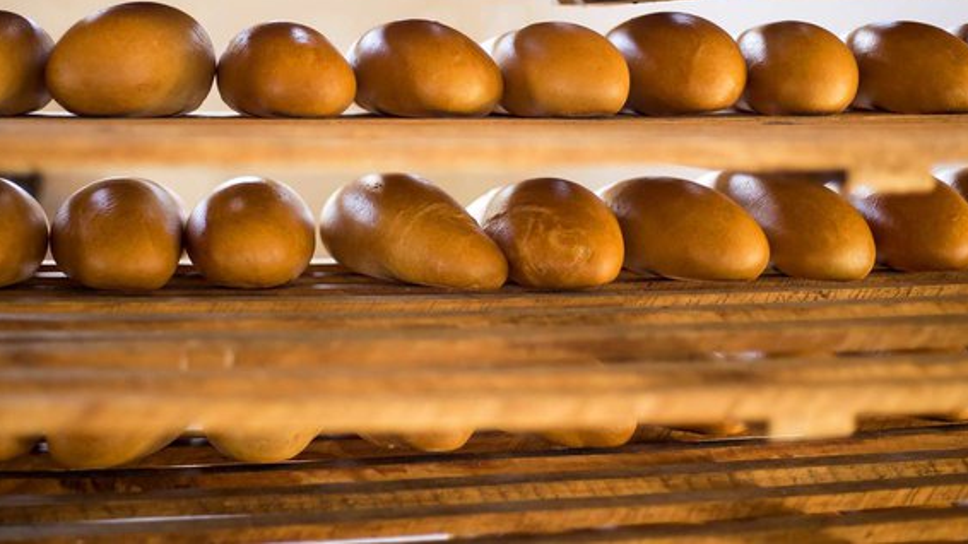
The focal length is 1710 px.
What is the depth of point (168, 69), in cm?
135.9
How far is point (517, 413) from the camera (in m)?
1.146
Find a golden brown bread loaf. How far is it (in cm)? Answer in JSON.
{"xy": [409, 235], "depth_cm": 141.4}
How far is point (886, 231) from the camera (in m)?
1.516
